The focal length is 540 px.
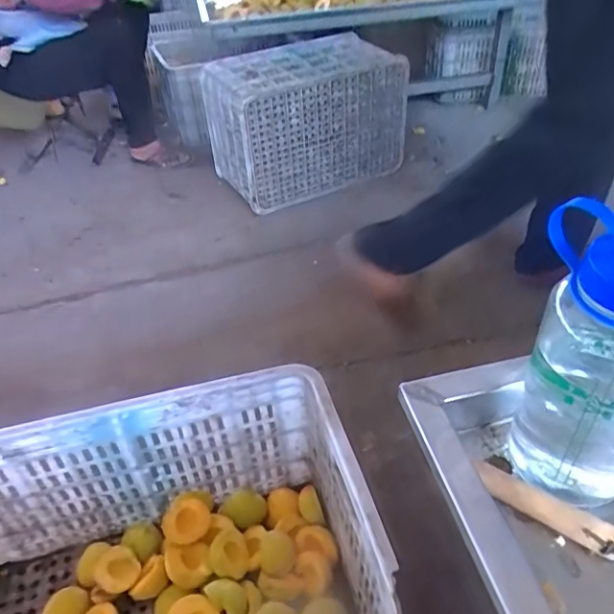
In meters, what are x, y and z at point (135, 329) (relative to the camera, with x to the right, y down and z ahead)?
(-0.408, 0.054, 1.285)

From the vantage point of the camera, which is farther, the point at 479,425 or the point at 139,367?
the point at 139,367

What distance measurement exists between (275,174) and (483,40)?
38.43 inches

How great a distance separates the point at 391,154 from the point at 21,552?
133.3 centimetres

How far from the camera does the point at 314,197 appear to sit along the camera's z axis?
1.560 m

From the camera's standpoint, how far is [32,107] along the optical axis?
1672 mm

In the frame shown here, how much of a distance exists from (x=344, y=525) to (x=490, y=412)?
0.862ft

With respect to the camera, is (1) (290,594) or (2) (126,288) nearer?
(1) (290,594)

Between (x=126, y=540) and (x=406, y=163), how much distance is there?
129.9cm

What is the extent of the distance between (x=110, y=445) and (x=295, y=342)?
589 millimetres

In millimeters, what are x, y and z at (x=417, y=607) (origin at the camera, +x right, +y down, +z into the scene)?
(154, 419, 752)

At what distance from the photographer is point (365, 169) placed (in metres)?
1.596

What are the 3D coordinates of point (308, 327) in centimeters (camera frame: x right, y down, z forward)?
(0.3, 4.7, 122.0)

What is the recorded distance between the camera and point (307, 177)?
1.501m

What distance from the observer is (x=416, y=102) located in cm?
194.3

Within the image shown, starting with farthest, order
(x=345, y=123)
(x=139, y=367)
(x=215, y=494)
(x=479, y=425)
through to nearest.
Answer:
(x=345, y=123) > (x=139, y=367) > (x=215, y=494) > (x=479, y=425)

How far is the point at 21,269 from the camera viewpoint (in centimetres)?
135.5

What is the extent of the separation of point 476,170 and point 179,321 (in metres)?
0.763

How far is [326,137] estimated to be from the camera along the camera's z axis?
4.776 ft

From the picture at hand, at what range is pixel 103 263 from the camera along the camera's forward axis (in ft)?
4.374

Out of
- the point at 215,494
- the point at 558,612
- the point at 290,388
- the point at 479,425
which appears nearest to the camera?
the point at 558,612

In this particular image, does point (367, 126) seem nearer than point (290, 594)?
No

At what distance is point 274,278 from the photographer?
131.7 cm
